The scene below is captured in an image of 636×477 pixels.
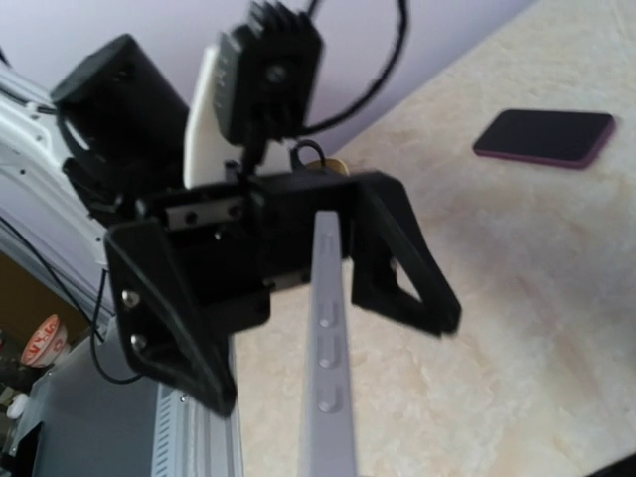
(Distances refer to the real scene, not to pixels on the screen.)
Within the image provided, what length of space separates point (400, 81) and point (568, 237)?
1.485 feet

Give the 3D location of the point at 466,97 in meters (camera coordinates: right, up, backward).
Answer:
(0.198, 0.182, -0.626)

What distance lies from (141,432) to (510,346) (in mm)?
449

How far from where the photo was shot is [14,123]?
348mm

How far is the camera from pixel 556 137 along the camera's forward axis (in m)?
0.456

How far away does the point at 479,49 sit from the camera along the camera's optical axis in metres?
0.695

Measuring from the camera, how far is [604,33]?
1.733 feet

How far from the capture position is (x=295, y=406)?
1.497 feet

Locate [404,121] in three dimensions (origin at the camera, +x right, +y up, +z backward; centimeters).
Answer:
(12.8, 16.3, -68.9)

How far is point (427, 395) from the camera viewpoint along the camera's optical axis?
375 millimetres

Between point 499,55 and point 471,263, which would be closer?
point 471,263

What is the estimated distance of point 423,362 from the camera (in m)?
0.400

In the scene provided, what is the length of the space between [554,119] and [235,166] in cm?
37.8

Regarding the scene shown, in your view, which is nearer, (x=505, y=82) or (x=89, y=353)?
(x=505, y=82)

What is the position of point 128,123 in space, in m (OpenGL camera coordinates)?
(-0.094, 0.058, -0.245)

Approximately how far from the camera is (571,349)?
0.322 meters

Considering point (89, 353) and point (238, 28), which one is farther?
point (89, 353)

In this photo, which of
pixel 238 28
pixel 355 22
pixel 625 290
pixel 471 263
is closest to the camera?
pixel 238 28

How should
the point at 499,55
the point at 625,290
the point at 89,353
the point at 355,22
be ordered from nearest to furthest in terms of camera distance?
the point at 625,290 < the point at 499,55 < the point at 355,22 < the point at 89,353

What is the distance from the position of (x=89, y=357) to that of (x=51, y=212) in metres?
0.431

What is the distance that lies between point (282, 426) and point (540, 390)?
234mm

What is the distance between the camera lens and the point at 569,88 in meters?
0.505

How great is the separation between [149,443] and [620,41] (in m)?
0.713
